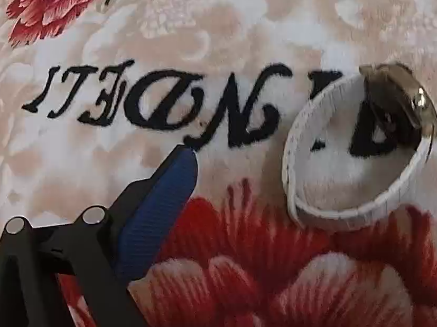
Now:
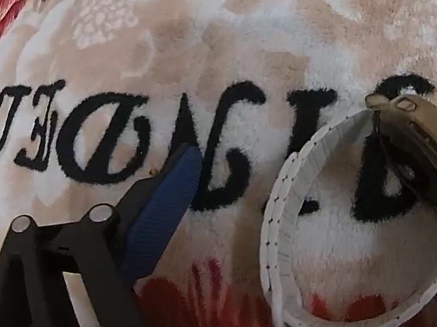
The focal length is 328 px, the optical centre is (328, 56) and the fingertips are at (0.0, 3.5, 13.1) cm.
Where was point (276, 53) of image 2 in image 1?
[301, 47]
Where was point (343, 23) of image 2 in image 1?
[349, 29]
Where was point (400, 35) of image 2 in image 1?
[391, 37]
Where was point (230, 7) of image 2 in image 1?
[268, 17]
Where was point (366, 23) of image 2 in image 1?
[366, 29]
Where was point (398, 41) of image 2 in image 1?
[388, 42]
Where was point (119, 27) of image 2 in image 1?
[179, 26]
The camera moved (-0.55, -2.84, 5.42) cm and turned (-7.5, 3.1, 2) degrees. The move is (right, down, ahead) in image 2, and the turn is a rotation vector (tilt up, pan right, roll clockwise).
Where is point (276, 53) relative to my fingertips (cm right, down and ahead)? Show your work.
Same point in image 1: (301, 47)
Lens distortion: small
With the camera's turn undone = (301, 47) rotated by (7.5, -3.1, -2) degrees = (282, 5)
Disparity in y = 5 - 53 = -48 px
Pixels from centre = 5 - 56 = -51 px
Depth = (focal length * move down - pixels from centre * move ahead) / disparity = (328 * (-2.84) - (-51) * 5.42) / (-48) = (-931.52 - (-276.42)) / (-48) = -655.1 / (-48) = 13.6 cm
Right of the camera = (x - centre x) * depth / focal length = (276 - 328) * 13.6 / 328 = -2.2 cm
Down from the camera = (y - centre y) * depth / focal length = (53 - 56) * 13.6 / 328 = -0.1 cm
From the fingertips = (right, down, depth) - fingertips = (-2.2, -0.1, 13.6) - (0.0, 3.5, 13.1) = (-2.2, -3.6, 0.5) cm
If I closed now, would that point be between the fingertips? no
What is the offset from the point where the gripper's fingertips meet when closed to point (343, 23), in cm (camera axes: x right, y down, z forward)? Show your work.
Same point in image 1: (349, 29)
Lens distortion: small
With the camera's turn undone = (349, 29) rotated by (7.5, -3.1, -2) degrees = (330, -15)
Disparity in y = -15 - 23 = -38 px
Pixels from centre = -15 - 56 = -71 px
Depth = (focal length * move down - pixels from centre * move ahead) / disparity = (328 * (-2.84) - (-71) * 5.42) / (-38) = (-931.52 - (-384.82)) / (-38) = -546.7 / (-38) = 14.4 cm
Right of the camera = (x - centre x) * depth / focal length = (343 - 328) * 14.4 / 328 = 0.7 cm
Down from the camera = (y - centre y) * depth / focal length = (23 - 56) * 14.4 / 328 = -1.4 cm
From the fingertips = (right, down, depth) - fingertips = (0.7, -1.4, 14.4) - (0.0, 3.5, 13.1) = (0.7, -4.9, 1.3) cm
If I closed now, would that point be between the fingertips? no
